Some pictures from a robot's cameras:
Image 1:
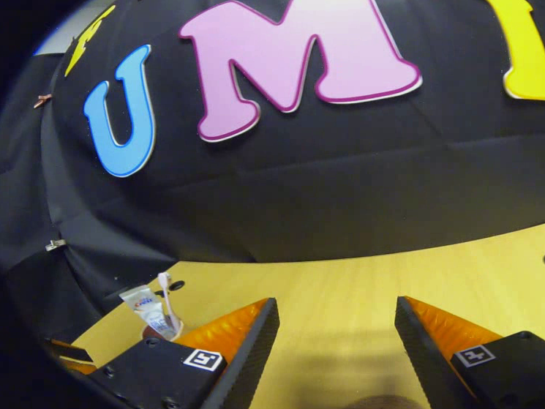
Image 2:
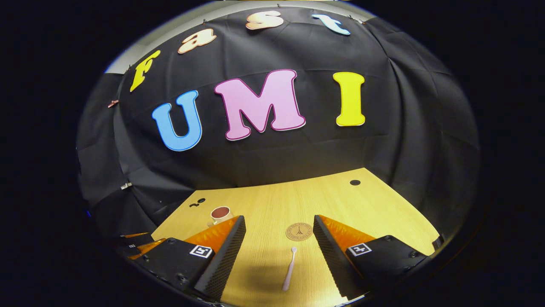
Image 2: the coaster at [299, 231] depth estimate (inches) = 14.8
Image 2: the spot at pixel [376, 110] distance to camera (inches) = 21.1
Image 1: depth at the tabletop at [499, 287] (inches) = 7.8
